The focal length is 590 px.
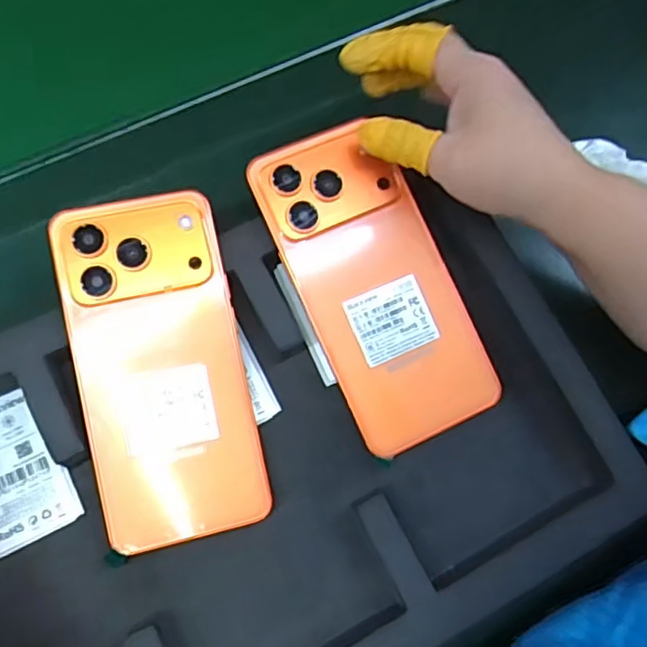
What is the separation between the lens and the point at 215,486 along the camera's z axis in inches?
10.97

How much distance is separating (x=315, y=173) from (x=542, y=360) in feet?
0.483

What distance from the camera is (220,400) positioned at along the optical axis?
0.926 feet

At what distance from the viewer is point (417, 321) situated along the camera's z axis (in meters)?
0.300

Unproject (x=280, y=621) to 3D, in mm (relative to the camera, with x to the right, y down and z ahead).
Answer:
(-20, 138, 273)

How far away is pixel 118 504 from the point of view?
27.2cm

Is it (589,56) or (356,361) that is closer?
(356,361)

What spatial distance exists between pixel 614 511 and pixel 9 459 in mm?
290

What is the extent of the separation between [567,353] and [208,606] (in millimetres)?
212

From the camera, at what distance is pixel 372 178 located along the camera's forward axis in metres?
0.304

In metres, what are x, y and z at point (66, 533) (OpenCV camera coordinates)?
(-0.122, 0.099, 0.279)

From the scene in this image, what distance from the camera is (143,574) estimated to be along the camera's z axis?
0.899 ft

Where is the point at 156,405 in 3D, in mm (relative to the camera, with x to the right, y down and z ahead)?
(-79, 39, 279)

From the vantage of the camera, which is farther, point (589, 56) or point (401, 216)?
point (589, 56)

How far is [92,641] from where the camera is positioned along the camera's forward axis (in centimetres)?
26.7

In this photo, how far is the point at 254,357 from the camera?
1.014 feet

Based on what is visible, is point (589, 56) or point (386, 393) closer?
point (386, 393)

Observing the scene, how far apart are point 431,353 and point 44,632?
22.3 centimetres

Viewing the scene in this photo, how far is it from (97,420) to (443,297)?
0.584ft

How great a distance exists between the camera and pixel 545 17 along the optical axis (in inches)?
14.79

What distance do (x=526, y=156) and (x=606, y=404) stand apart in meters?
0.128
